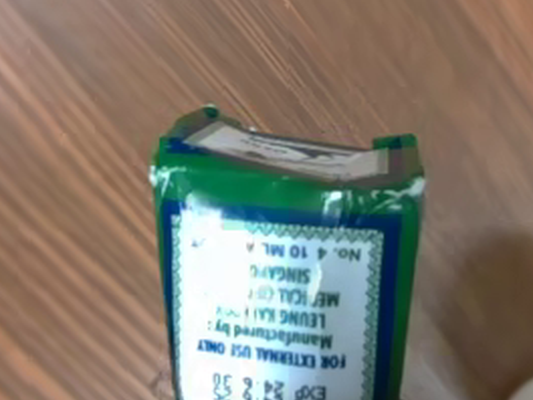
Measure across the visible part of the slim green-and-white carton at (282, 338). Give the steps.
True size ≈ 2.7 cm
Opposite edges: (170, 338), (404, 338)
Size in pixels = 404 - 170 = 234 px
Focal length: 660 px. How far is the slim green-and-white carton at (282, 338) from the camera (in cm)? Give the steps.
Distance from the camera = focal length * true size / size in pixels = 660 * 2.7 / 234 = 7.6 cm
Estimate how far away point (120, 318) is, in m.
0.270
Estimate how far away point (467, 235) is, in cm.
26.0
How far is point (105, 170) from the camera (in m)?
0.248
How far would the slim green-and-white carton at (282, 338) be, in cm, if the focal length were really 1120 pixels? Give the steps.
Distance from the camera = focal length * true size / size in pixels = 1120 * 2.7 / 234 = 12.9 cm
